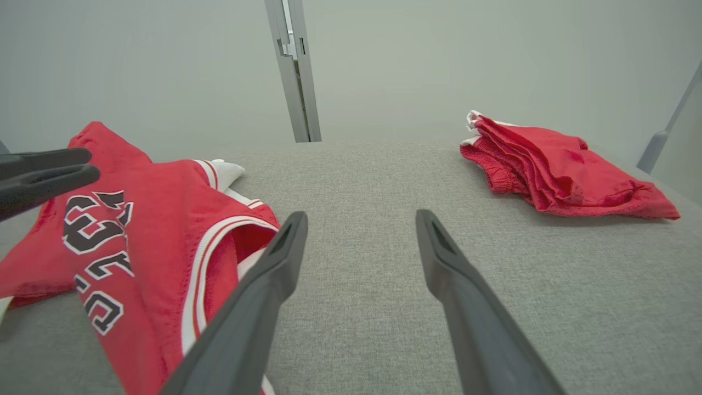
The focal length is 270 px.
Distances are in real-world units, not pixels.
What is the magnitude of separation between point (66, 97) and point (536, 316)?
1.138 metres

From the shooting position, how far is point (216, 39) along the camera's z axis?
632 mm

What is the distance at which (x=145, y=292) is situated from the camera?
0.570 ft

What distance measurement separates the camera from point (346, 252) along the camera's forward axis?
23.4 centimetres

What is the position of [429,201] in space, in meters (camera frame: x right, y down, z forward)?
(0.083, 0.005, 0.283)

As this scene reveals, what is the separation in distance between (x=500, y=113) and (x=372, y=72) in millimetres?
353

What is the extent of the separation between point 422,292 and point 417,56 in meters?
0.606

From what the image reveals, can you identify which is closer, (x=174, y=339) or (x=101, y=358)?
(x=174, y=339)

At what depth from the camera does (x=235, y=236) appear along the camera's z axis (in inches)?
8.16

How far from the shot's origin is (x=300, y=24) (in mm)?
613

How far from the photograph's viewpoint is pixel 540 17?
582mm

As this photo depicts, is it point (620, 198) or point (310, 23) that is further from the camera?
point (310, 23)

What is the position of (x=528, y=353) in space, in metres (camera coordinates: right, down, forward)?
(0.038, 0.033, 0.056)

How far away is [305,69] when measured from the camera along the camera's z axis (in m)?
0.668

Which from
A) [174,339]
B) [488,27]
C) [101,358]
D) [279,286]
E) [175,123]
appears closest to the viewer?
[279,286]

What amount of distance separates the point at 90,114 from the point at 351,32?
77.8 centimetres

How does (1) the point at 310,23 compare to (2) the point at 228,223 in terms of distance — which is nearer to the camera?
(2) the point at 228,223

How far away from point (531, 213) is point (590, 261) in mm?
63

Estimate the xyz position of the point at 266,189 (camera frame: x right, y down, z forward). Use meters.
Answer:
(-0.099, -0.008, 0.323)

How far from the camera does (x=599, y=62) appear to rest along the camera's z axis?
0.624m

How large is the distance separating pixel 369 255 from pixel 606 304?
0.174m

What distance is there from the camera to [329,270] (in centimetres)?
22.1

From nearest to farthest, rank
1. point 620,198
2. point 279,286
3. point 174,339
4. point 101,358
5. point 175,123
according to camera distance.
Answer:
point 279,286
point 174,339
point 101,358
point 620,198
point 175,123
